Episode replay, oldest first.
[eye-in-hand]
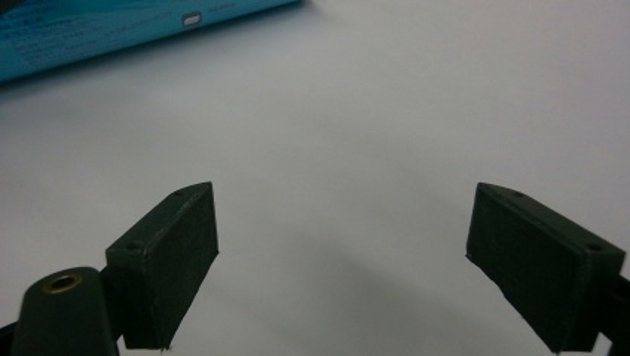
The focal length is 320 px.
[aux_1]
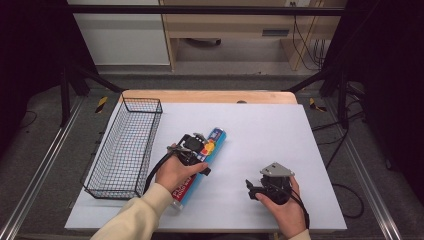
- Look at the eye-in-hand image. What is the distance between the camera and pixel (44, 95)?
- 18.2cm.
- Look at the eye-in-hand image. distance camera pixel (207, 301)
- 13.5cm.
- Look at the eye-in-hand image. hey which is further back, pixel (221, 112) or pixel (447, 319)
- Pixel (221, 112).
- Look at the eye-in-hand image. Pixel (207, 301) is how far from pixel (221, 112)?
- 10.2cm.
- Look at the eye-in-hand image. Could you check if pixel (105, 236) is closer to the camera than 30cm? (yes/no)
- Yes.
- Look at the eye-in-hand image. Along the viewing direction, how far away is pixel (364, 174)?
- 17.0cm.
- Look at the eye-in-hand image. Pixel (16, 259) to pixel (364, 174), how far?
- 16.0cm.
